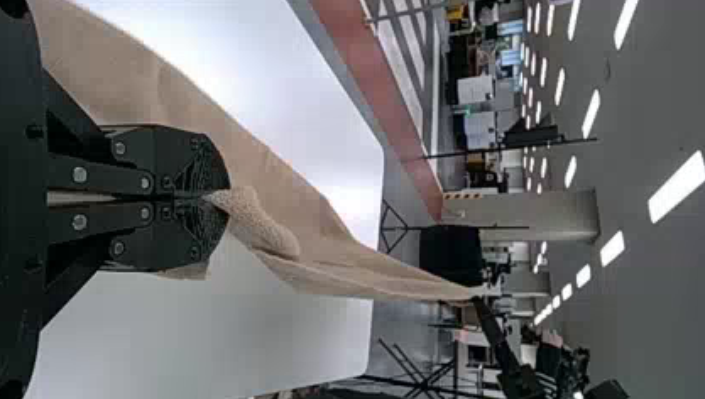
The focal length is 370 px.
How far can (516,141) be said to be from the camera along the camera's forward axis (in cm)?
508.6

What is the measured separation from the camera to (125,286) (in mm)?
334

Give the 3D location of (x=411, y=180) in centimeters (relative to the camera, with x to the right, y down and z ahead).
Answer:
(79.5, -26.3, 493.3)

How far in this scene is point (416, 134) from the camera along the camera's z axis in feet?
17.550

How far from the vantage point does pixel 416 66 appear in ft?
18.360

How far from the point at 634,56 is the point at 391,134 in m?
3.213

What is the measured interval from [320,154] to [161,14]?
367 mm

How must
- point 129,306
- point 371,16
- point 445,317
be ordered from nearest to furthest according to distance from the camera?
point 129,306, point 371,16, point 445,317

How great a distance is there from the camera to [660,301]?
411.9 cm

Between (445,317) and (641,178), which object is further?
(445,317)

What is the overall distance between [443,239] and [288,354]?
172.85 inches

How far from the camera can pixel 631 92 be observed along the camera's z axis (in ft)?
15.067

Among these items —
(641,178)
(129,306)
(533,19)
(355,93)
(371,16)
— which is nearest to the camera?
(129,306)

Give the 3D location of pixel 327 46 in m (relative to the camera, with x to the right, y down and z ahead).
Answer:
(-0.183, -1.107, 2.635)

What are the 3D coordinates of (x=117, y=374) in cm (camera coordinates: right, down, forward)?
(-20.7, 15.5, 32.1)

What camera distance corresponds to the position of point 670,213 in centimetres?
386.5

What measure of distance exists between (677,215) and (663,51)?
1.743 m

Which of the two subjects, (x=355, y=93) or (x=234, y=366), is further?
(x=355, y=93)

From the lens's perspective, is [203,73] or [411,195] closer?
[203,73]

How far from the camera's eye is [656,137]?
407.3 cm

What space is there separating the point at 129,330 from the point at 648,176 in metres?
5.423

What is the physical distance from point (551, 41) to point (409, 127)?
4.748 meters

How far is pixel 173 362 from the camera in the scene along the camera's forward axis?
1.236 feet
